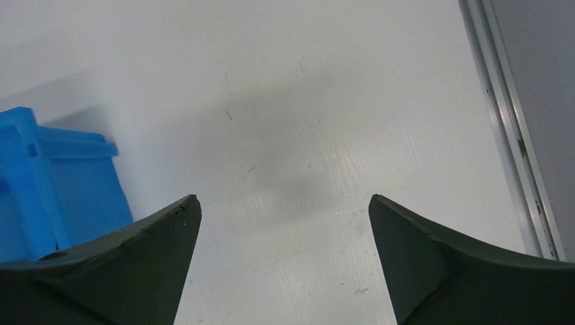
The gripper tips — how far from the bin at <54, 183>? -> About 8 inches
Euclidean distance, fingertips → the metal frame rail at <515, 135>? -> About 14 inches
